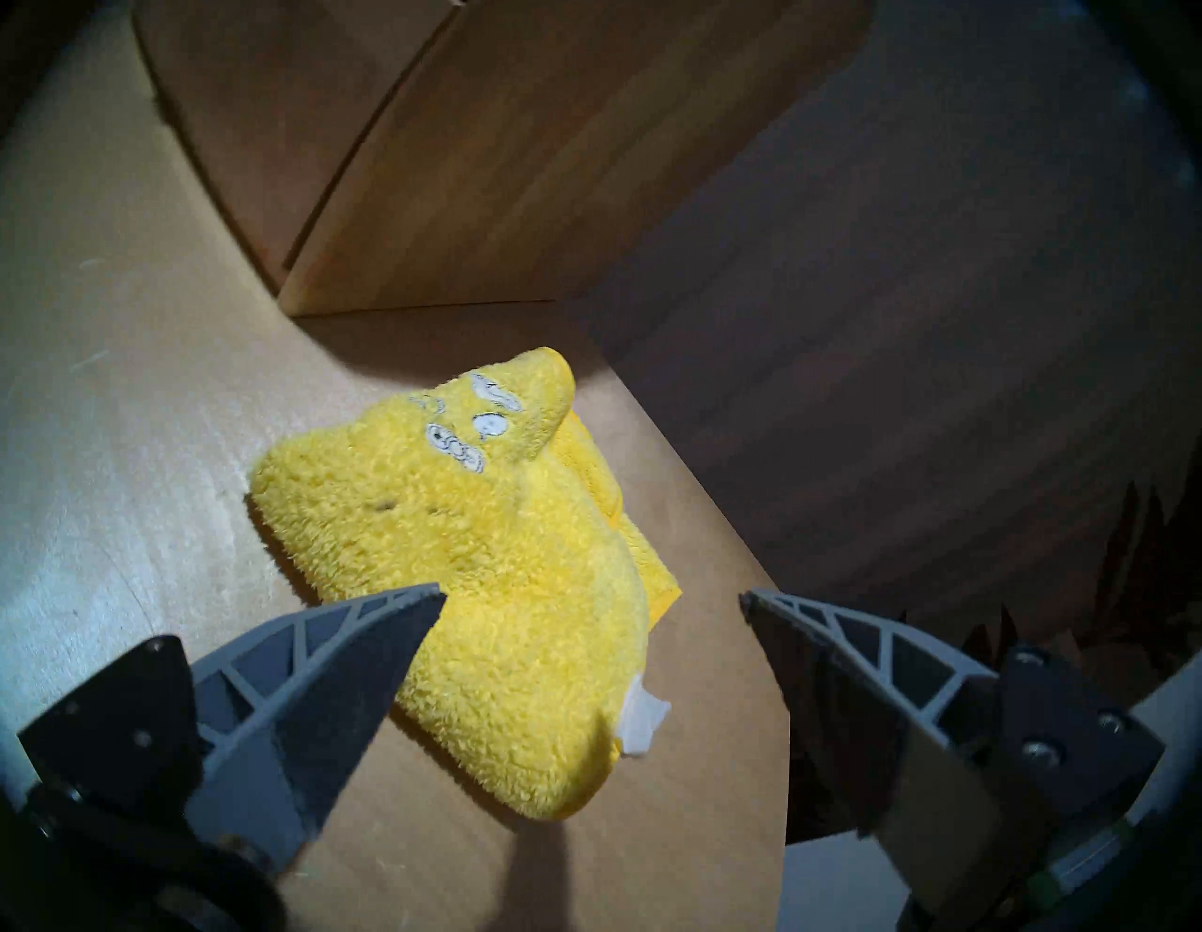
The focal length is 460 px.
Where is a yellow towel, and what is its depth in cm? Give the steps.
Pixel: (473, 486)
Edges: (393, 397), (591, 796)
Size in pixels = √((591 − 393)² + (796 − 397)²) = 445 px
Real size ≈ 16.1 cm
Depth = focal length × real size ÷ size in pixels = 460 × 16.1 ÷ 445 = 16.6 cm
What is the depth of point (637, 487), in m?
0.387
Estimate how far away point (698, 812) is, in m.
0.226
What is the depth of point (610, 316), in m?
1.041
